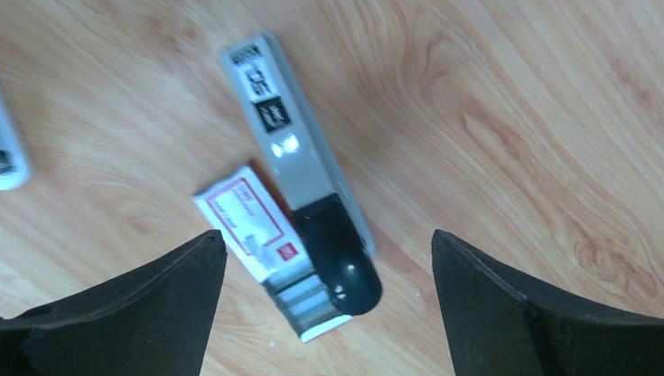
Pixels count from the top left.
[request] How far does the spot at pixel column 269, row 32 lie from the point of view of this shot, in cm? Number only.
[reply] 20.5
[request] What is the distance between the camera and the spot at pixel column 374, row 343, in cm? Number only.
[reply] 27.7
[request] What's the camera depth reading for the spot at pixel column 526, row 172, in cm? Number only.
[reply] 24.4
